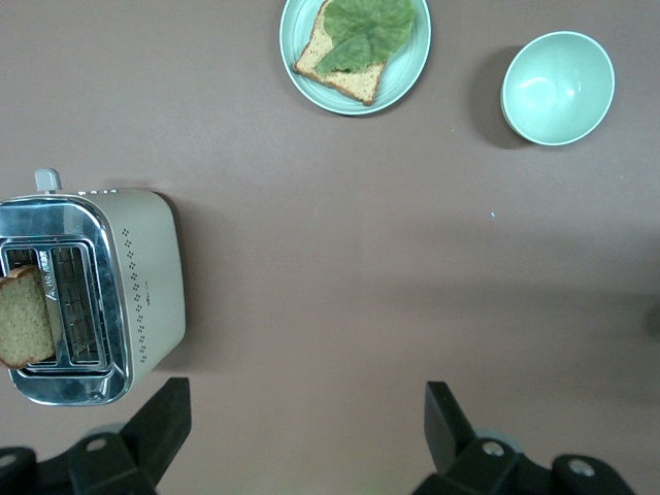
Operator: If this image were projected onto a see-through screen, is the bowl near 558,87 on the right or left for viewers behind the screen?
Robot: left
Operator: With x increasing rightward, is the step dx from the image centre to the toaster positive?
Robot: no
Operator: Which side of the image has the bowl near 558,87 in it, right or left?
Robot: right
